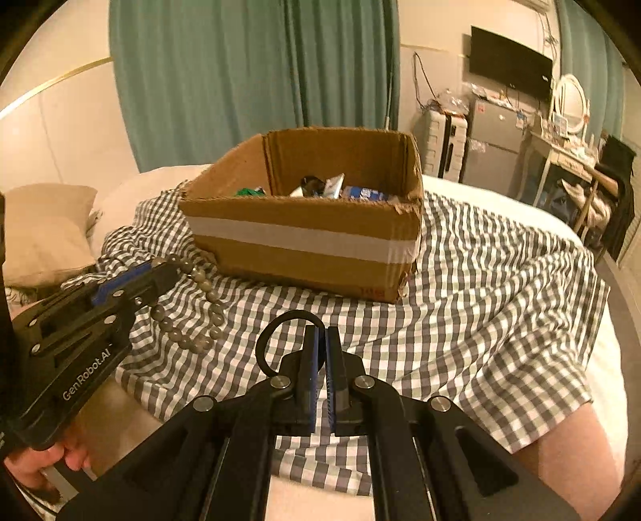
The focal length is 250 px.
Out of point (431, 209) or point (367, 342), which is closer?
point (367, 342)

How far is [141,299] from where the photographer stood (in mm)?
114

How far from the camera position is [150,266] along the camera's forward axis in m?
0.134

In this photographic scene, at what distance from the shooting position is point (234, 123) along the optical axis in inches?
49.08

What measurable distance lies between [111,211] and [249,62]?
1.347 metres

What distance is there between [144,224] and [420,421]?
24.78 inches

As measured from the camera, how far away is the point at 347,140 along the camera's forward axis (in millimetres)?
368

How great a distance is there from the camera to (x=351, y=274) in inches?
10.53

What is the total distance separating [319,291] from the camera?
0.315 metres

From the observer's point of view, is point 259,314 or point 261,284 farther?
point 261,284

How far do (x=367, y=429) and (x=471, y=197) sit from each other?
54.4 centimetres

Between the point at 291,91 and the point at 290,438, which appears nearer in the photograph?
the point at 290,438

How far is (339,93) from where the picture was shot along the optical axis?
67.44 inches

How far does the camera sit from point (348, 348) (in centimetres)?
26.2

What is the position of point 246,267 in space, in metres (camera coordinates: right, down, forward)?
(-0.095, -0.001, 0.309)

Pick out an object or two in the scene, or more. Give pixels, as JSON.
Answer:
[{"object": "black ring", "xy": [280, 341]}]

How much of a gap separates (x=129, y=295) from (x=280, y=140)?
0.380 metres

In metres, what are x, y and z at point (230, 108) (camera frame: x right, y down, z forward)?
(-0.539, -0.954, 1.175)
